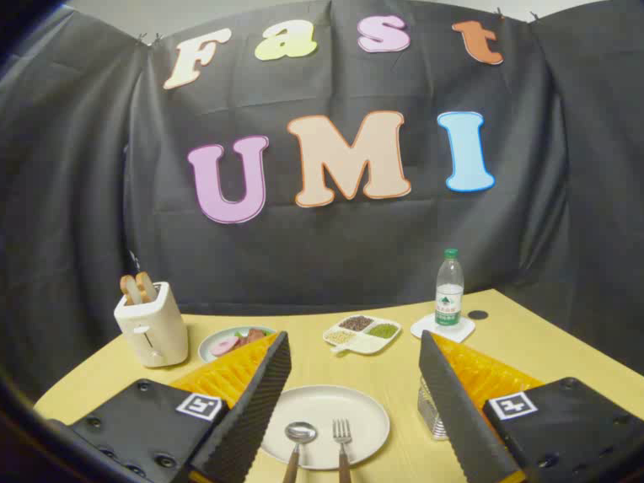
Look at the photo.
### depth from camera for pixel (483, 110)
roughly 70.2 centimeters

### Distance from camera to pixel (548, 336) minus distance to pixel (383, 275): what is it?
roughly -40.7 centimeters

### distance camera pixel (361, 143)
roughly 76.7 centimeters

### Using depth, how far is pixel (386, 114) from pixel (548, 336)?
roughly 82.9 centimeters

